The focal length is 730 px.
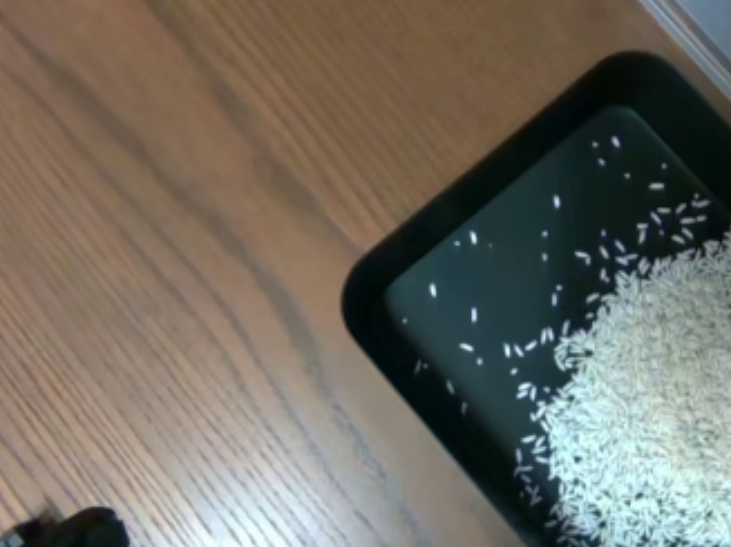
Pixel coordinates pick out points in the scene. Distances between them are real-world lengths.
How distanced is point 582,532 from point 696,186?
17.4cm

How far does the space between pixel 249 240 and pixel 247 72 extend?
88 mm

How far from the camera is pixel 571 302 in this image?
339 millimetres

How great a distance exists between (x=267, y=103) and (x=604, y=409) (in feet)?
0.74

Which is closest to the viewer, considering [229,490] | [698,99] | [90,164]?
[698,99]

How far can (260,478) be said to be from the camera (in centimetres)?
34.6

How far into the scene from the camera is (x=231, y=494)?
1.137 ft

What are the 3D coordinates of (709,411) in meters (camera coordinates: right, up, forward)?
(0.160, -0.065, 0.322)

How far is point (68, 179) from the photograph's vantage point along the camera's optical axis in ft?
1.26

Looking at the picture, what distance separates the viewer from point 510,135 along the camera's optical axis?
34.3cm

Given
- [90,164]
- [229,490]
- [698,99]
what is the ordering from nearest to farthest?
[698,99] → [229,490] → [90,164]

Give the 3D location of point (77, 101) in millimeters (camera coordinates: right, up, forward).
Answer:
(-147, 88, 390)

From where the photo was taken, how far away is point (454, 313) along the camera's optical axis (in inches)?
13.60

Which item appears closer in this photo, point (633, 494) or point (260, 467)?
point (633, 494)

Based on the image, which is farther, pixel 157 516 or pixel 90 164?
pixel 90 164

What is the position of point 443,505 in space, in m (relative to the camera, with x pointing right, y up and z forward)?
(0.037, -0.108, 0.333)

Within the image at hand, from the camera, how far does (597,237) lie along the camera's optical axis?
0.34 metres

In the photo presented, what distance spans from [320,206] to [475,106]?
0.302ft

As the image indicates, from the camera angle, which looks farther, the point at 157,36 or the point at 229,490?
the point at 157,36

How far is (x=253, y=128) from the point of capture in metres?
0.38

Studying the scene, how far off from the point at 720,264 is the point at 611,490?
0.12 meters

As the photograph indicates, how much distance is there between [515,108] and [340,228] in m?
0.11

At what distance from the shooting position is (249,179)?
371 mm
